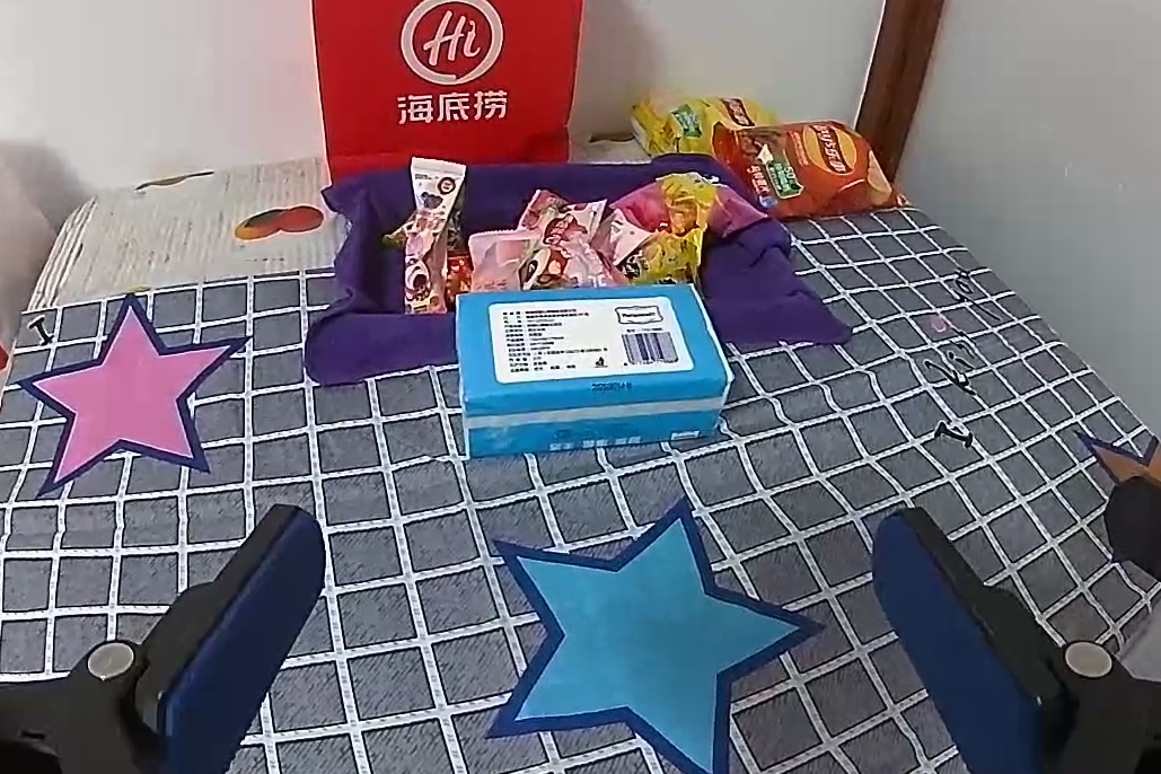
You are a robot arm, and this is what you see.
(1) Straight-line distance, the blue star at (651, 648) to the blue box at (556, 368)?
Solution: roughly 16.1 cm
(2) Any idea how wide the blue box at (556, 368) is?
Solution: Close to 9.7 cm.
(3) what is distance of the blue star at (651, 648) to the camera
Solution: The depth is 31.8 cm.
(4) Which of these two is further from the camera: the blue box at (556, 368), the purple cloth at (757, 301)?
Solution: Looks like the purple cloth.
